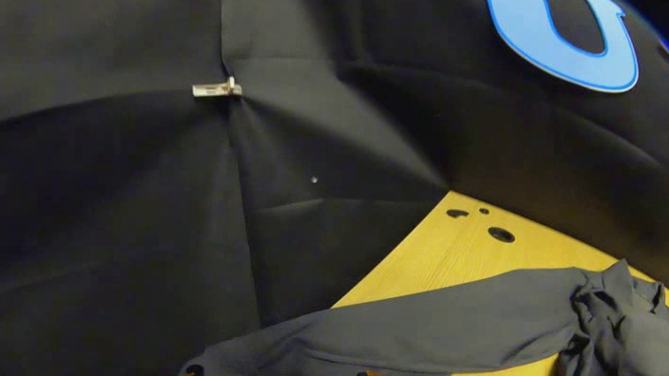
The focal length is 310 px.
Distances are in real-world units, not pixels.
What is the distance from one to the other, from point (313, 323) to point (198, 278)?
34.8 cm

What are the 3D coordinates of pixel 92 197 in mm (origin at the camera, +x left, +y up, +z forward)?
(362, 4, 358)

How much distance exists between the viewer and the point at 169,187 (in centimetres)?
46.0

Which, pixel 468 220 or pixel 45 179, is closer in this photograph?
pixel 45 179

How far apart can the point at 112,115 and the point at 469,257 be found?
606 mm

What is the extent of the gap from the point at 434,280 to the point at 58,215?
1.832 ft

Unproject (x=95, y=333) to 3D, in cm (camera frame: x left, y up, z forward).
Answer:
(42.0, -27.7, 35.5)

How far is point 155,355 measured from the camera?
0.446m

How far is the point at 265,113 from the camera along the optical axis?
0.554 metres

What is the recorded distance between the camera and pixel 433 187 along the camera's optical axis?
661 millimetres

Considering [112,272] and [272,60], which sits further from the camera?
[272,60]

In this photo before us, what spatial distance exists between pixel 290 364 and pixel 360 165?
491mm

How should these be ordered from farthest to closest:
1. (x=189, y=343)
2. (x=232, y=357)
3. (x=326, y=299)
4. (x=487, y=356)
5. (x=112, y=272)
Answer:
(x=326, y=299), (x=189, y=343), (x=112, y=272), (x=487, y=356), (x=232, y=357)

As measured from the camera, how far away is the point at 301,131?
59.4 cm

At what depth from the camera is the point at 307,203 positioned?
63.9 centimetres

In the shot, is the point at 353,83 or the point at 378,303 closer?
the point at 378,303

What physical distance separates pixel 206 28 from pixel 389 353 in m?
0.616

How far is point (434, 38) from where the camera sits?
1.564 feet

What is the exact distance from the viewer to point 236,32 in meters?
0.487

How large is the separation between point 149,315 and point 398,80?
0.705 m

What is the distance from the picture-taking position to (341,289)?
0.731 meters

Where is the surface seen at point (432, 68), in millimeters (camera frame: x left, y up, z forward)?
(-190, 260, 516)

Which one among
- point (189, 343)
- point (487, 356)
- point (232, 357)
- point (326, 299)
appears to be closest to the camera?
point (232, 357)
